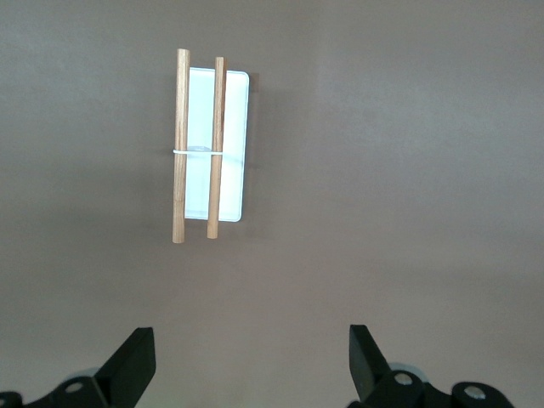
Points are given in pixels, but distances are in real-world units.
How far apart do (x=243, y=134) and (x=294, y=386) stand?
481 mm

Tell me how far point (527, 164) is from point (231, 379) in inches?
25.69

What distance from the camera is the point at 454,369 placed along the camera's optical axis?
2.068 ft

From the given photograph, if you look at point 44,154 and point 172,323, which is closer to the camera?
point 44,154

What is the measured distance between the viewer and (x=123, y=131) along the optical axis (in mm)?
528

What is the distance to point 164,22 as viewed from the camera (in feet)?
1.629

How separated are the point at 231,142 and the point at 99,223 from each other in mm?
268

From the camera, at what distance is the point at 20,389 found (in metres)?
0.620

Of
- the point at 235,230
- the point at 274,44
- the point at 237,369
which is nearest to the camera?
the point at 274,44

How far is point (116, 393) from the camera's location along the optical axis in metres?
0.114

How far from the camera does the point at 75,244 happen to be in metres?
0.565

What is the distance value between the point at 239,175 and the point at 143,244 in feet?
0.680

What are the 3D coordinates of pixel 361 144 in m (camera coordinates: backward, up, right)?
(-0.540, 0.103, 0.143)

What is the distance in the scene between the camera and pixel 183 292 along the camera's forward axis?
1.927 ft

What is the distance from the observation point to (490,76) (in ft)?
1.708

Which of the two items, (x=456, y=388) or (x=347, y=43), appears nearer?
(x=456, y=388)

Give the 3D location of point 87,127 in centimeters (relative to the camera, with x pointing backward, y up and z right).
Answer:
(-52.6, 12.8, -30.2)

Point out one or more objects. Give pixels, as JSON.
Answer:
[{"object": "rack", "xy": [205, 144]}]
